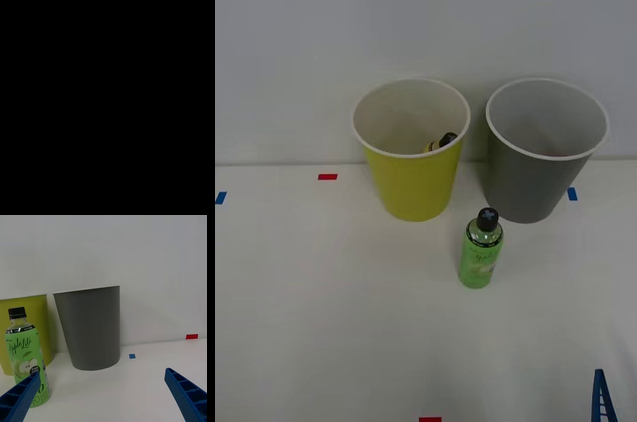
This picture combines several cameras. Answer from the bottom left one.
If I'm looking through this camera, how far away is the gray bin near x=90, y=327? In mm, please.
448 millimeters.
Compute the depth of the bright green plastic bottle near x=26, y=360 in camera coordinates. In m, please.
0.32 meters.
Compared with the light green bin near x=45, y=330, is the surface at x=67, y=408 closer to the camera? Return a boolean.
True
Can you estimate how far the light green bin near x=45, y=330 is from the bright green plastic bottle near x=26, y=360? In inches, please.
9 inches.
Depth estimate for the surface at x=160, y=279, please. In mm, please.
607 millimeters.
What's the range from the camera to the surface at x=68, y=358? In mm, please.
593 millimeters.
